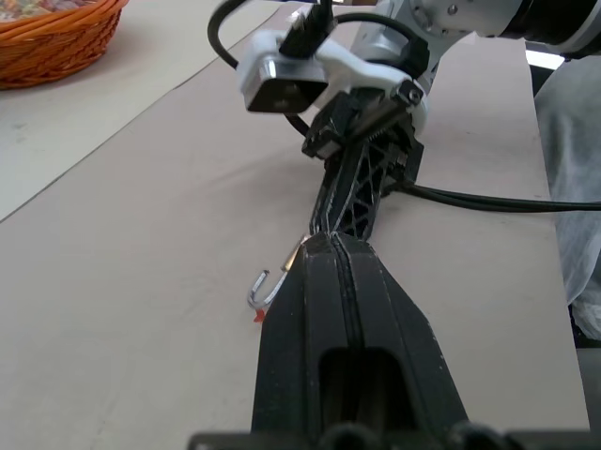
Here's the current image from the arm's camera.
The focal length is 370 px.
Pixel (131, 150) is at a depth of 12.8 in.
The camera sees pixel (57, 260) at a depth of 9.4 in.
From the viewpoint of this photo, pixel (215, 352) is 7.6 in away.
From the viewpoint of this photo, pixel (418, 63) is 8.7 in away.
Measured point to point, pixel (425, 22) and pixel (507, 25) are 2.1 in apart.
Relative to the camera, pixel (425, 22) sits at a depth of 9.5 in.
